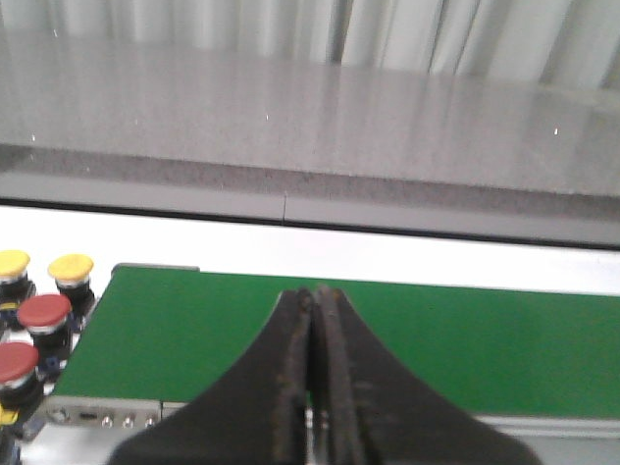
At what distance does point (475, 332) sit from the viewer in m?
0.43

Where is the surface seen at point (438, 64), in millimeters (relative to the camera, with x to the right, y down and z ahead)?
(309, -406, 1149)

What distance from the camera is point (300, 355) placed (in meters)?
0.09

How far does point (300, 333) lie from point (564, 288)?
2.000 ft

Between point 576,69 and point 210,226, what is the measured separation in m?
1.04

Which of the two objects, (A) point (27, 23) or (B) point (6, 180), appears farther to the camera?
(A) point (27, 23)

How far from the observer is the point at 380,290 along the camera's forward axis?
1.525ft

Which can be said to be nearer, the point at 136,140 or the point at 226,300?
the point at 226,300

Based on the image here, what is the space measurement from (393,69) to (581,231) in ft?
2.08

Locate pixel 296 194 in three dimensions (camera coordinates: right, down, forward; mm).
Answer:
(-18, -50, 634)

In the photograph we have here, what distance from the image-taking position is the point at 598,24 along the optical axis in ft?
3.67

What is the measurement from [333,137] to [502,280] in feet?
1.00

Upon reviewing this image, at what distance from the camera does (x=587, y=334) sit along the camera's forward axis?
1.454 feet

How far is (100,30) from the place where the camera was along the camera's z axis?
1.00 meters

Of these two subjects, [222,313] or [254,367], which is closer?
[254,367]

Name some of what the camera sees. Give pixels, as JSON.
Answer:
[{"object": "green belt", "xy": [388, 335]}]

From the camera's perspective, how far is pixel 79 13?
97.5 cm

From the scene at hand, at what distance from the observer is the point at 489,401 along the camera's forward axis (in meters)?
0.37
